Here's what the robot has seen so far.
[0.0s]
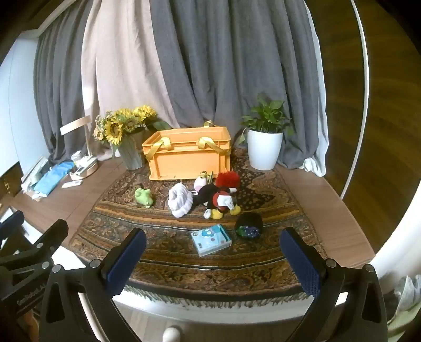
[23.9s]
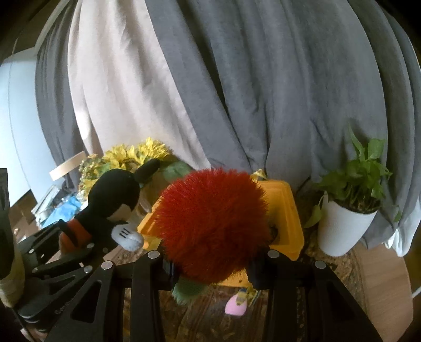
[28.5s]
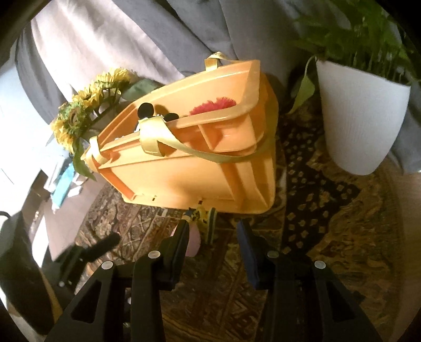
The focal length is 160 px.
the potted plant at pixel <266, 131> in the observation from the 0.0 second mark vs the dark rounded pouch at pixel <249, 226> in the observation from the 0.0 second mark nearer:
the dark rounded pouch
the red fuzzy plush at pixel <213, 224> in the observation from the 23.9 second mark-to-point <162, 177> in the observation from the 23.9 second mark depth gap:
36.1 cm
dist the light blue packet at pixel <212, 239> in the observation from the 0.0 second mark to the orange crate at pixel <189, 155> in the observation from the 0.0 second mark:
30.1 cm
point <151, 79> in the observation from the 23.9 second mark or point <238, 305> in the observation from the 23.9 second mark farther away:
point <151, 79> in the observation from the 23.9 second mark
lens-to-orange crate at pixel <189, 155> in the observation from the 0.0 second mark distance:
52.4 cm
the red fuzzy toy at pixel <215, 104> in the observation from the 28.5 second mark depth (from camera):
19.2 cm
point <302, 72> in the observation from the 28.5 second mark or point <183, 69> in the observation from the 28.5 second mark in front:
point <302, 72> in the observation from the 28.5 second mark
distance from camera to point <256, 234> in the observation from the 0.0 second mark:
31.5 cm
